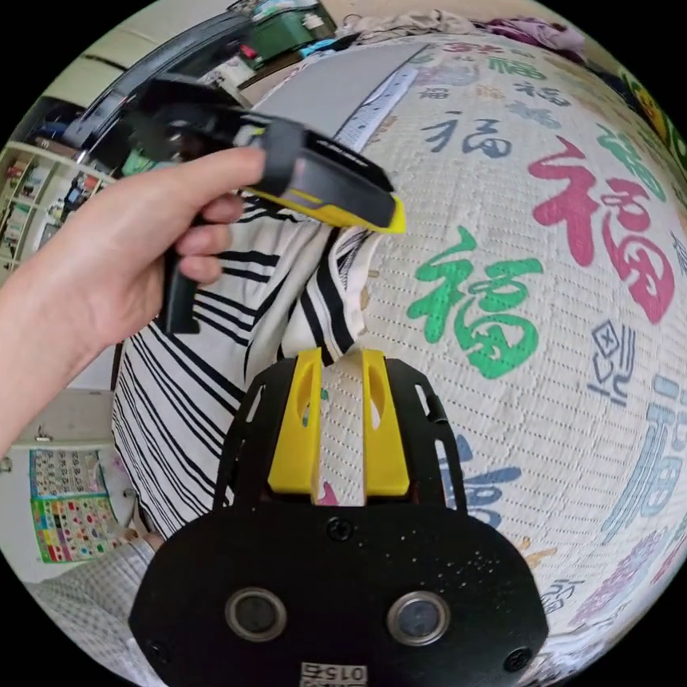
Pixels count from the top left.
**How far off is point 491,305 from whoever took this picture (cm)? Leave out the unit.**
14.3

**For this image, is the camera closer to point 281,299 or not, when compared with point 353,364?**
No

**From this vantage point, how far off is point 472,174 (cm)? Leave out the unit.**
16.1

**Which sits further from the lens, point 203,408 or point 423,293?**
point 203,408

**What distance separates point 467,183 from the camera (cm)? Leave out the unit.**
16.2

